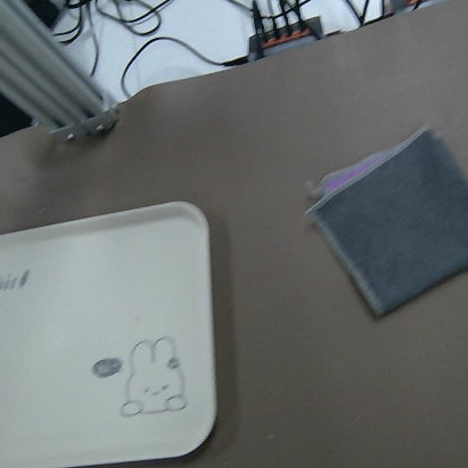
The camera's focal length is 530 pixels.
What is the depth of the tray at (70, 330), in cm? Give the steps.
True size ≈ 22.6 cm
Opposite edges: (54, 225), (77, 464)
Apparent size = √((77 − 54)² + (464 − 225)²) = 240 px
Depth = focal length × true size / apparent size = 530 × 22.6 / 240 = 49.9 cm
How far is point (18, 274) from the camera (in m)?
0.519
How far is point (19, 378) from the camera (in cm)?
48.7
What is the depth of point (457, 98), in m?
0.474
